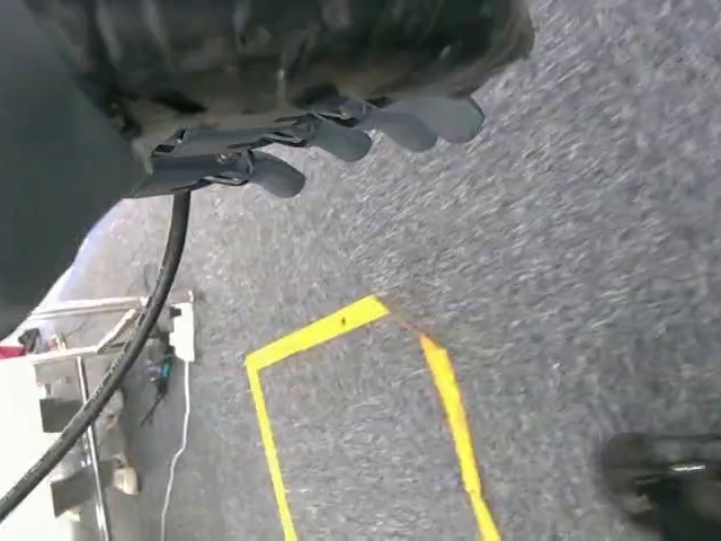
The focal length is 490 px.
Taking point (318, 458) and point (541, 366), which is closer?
point (541, 366)

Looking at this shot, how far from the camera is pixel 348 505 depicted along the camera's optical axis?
106.2 cm

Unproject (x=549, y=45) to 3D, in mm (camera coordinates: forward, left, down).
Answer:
(610, -232, -277)

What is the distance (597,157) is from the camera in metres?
0.589

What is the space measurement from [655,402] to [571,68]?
1.342 ft

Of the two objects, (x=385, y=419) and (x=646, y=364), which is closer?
(x=646, y=364)

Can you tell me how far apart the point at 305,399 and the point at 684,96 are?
0.913m

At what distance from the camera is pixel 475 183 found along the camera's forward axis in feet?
2.380

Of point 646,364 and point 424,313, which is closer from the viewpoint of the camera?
point 646,364

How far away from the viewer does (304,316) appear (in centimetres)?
110.2

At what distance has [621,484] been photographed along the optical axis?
62.4 cm

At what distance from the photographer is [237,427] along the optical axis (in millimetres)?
1438

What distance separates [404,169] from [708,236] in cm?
44.2

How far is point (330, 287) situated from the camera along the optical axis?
1012 mm

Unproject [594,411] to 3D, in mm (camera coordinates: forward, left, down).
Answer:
(638, -301, 183)

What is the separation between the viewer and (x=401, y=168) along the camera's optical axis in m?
0.833

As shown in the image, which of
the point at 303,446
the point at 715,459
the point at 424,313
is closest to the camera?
the point at 715,459

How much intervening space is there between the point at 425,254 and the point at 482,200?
0.140 m

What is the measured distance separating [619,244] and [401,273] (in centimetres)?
36.1

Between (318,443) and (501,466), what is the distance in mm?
494

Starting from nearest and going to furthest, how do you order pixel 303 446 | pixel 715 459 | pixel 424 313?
pixel 715 459
pixel 424 313
pixel 303 446

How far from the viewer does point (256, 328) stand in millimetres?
1286

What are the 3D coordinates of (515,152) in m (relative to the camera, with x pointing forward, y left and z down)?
(0.668, -0.208, -0.159)
